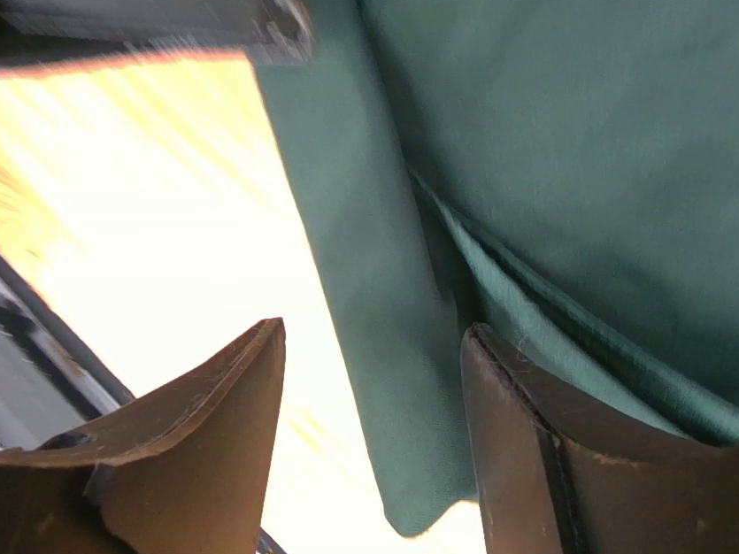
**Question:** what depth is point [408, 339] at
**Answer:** In this image, the depth of point [408, 339] is roughly 0.177 metres.

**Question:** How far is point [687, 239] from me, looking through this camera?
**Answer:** From the viewpoint of this photo, point [687, 239] is 0.155 metres away.

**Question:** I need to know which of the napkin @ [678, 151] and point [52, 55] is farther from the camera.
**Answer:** Of the two, the napkin @ [678, 151] and point [52, 55], the farther is the napkin @ [678, 151].

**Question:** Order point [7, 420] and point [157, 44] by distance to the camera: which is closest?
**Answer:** In the comparison between point [7, 420] and point [157, 44], the closer to the camera is point [157, 44].

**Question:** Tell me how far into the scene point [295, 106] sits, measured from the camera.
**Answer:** The camera is separated from point [295, 106] by 0.181 metres.

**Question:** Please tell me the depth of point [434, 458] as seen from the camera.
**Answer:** Measured from the camera, point [434, 458] is 0.176 metres away.

